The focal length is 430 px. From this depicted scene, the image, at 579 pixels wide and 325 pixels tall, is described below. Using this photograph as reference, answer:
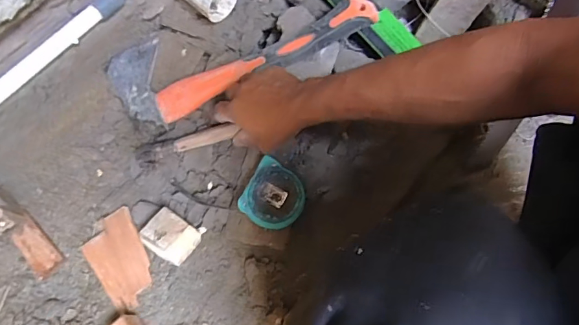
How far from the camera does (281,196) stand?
541mm

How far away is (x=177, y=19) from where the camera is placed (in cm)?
63.9

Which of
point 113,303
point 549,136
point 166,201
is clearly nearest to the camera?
point 549,136

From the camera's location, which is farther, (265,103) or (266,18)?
(266,18)

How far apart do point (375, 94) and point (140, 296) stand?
0.392 metres

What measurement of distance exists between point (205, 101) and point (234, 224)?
6.86 inches

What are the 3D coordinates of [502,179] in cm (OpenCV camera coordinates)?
(34.2, 2.7, 69.7)

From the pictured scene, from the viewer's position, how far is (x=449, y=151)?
2.201 feet

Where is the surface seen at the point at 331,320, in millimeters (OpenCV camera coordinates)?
(24, 87, 240)

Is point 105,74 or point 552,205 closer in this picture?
point 552,205

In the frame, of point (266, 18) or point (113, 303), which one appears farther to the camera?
point (266, 18)

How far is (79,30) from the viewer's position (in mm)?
576

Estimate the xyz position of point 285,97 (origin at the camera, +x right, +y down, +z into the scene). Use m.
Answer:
(-0.004, -0.075, 0.497)

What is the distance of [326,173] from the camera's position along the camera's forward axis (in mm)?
640

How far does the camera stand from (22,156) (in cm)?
62.1

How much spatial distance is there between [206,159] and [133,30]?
0.225m

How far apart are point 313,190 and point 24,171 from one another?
417mm

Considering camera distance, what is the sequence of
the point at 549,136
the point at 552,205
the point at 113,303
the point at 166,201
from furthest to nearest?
the point at 166,201
the point at 113,303
the point at 549,136
the point at 552,205

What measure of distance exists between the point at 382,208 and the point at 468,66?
320 mm

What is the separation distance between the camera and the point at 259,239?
56.8 centimetres

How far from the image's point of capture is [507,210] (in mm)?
677

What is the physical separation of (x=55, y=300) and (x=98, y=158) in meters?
0.202

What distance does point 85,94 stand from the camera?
0.628 m
